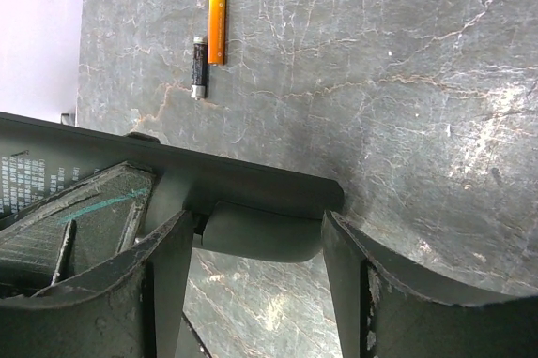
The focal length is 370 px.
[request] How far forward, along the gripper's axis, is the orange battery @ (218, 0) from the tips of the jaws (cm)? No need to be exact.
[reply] 15 cm
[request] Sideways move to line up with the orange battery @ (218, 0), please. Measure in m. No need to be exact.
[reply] left: 0.02 m
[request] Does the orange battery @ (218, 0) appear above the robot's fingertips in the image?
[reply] yes
